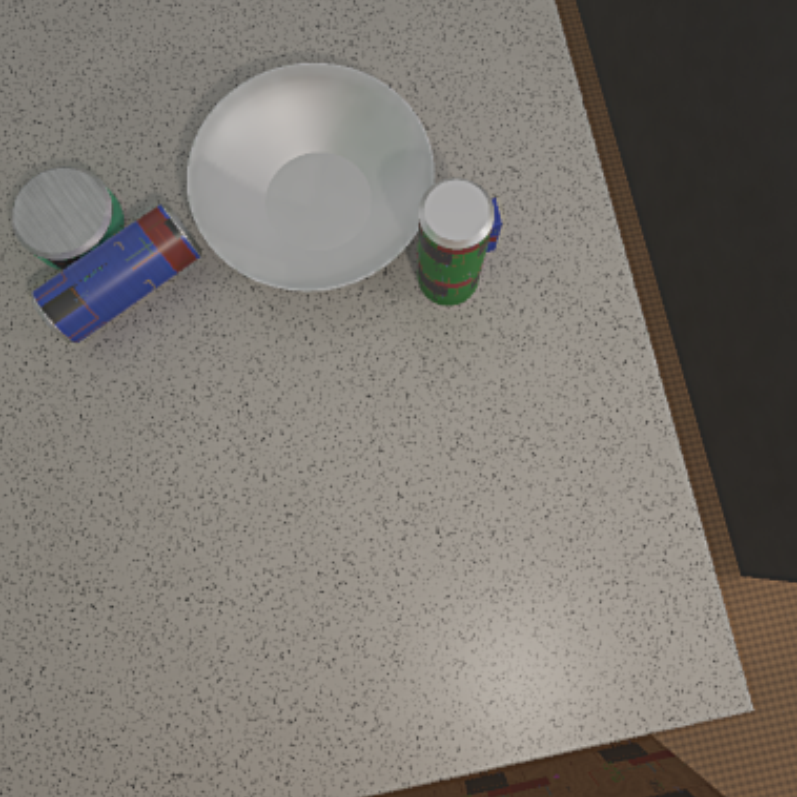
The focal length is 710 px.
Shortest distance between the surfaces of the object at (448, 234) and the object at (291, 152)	7 millimeters
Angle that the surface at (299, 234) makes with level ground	1 deg
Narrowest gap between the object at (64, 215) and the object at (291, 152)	74 millimeters
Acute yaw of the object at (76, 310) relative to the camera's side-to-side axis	38 deg
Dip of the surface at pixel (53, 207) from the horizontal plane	0 deg
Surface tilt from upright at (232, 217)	53 deg
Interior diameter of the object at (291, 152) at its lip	201 millimeters
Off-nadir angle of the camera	11 deg
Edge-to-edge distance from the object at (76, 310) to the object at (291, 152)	11 millimeters
